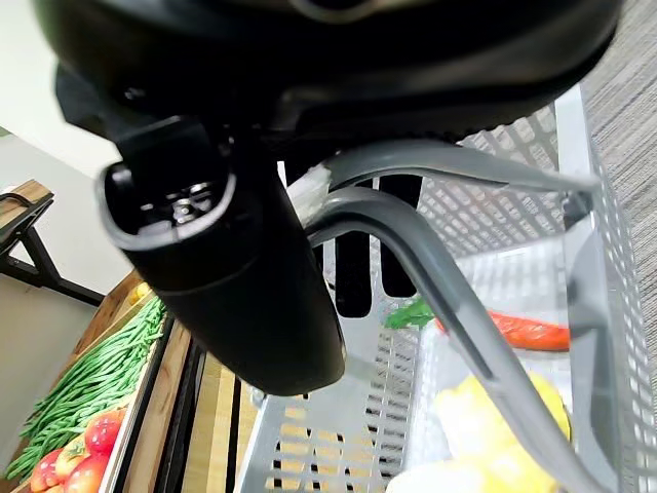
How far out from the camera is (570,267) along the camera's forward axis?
177 millimetres

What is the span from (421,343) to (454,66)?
15.46 inches

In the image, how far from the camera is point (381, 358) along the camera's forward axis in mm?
359

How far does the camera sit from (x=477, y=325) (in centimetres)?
9.9

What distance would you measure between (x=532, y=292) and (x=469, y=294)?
30.5 cm

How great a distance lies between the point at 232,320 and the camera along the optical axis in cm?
6.2

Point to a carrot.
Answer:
(518, 332)

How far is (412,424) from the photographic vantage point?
1.185ft

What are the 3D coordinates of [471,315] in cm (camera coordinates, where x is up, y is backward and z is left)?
(-1.9, -9.8, -4.6)

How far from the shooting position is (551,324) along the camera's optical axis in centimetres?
30.5

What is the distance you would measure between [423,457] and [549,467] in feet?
0.863

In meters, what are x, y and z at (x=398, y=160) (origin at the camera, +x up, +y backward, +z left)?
(0.025, -0.081, -0.019)

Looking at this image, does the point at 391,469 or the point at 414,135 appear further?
the point at 391,469

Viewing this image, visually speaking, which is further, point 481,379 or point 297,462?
point 297,462

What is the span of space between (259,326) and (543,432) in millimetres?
111

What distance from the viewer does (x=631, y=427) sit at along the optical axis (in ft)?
0.491

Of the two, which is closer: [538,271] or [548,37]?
[548,37]

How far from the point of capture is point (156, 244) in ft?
0.166
